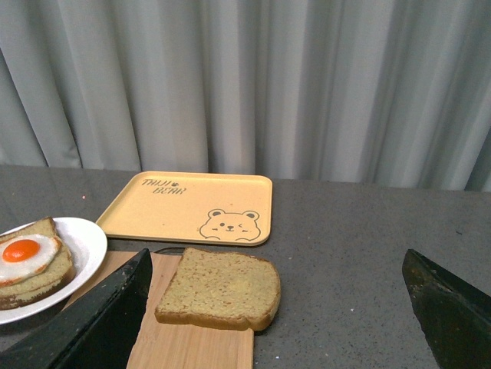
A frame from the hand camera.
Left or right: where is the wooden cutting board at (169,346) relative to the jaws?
Left
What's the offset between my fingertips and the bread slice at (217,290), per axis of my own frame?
Left 45 millimetres / down 236 millimetres / forward 195 millimetres
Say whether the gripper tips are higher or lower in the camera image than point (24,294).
Higher
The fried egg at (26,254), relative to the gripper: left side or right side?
Left
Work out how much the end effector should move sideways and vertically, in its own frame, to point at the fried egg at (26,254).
Left 312 millimetres / down 218 millimetres
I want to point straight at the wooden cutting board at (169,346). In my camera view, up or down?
Down
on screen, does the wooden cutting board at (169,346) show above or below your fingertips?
Below
